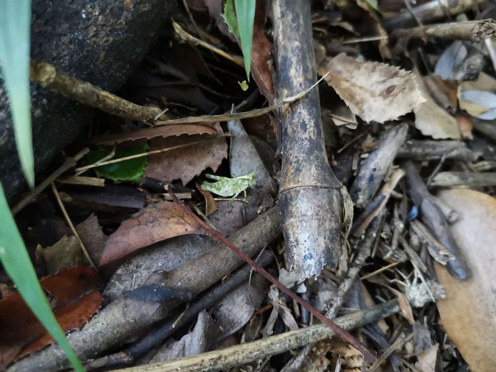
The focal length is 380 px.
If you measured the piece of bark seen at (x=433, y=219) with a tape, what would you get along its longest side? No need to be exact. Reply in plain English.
Somewhere around 50 mm.
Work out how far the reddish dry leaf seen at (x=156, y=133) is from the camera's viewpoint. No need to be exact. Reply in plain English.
Roughly 129 mm.
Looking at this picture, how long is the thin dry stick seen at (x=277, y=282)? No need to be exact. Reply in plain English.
Maybe 80 mm.
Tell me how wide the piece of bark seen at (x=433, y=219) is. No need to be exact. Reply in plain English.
About 8 mm.
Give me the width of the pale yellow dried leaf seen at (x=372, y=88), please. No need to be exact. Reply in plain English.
About 21 mm across.
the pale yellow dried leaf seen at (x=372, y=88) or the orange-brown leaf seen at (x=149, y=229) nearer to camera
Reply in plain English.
Pretty sure it's the orange-brown leaf.
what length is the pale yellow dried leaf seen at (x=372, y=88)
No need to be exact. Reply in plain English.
About 40 mm.
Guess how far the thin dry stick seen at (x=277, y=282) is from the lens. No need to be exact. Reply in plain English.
Depth: 114 mm.
